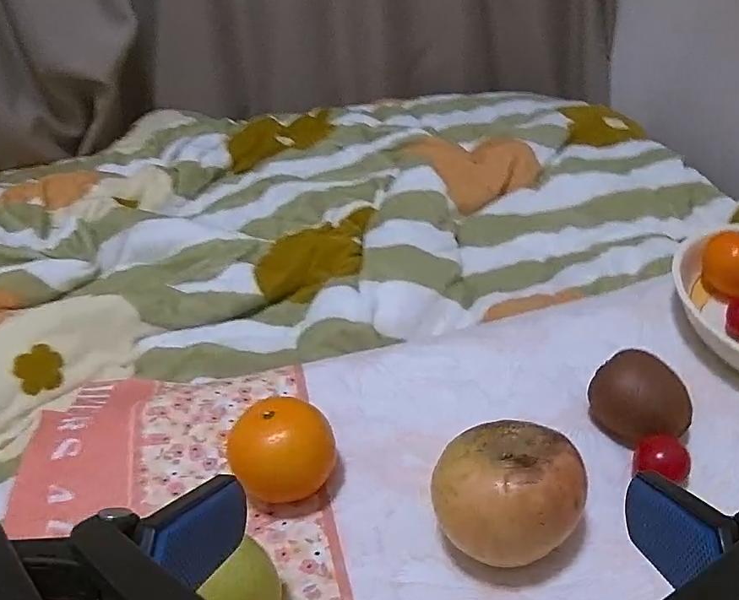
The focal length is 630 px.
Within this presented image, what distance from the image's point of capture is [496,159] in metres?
1.03

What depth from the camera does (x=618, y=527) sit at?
293mm

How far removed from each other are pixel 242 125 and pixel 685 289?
1047 millimetres

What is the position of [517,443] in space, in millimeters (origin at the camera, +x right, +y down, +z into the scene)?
(66, 65, 275)

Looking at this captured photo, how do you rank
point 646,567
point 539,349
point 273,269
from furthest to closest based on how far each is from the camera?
1. point 273,269
2. point 539,349
3. point 646,567

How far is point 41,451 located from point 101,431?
0.04 metres

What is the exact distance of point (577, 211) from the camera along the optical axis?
36.58 inches

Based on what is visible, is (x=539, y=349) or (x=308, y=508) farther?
(x=539, y=349)

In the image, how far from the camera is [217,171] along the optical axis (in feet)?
3.64

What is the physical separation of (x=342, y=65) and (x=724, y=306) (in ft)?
3.96

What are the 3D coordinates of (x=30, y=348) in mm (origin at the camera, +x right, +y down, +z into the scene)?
(-419, 54, 698)

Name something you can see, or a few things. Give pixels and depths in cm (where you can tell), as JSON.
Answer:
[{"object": "green fruit", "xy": [244, 586], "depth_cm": 24.9}, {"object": "apple", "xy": [510, 494], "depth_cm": 25.4}, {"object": "kiwi", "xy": [641, 397], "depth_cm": 32.3}, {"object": "red fruit", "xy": [662, 457]}]

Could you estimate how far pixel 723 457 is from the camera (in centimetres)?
31.9

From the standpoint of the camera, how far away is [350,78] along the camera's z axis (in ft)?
4.78

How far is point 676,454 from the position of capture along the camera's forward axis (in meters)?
0.30

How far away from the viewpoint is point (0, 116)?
1154 mm

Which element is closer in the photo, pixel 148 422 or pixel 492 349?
pixel 148 422

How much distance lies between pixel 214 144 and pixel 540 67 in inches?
34.78
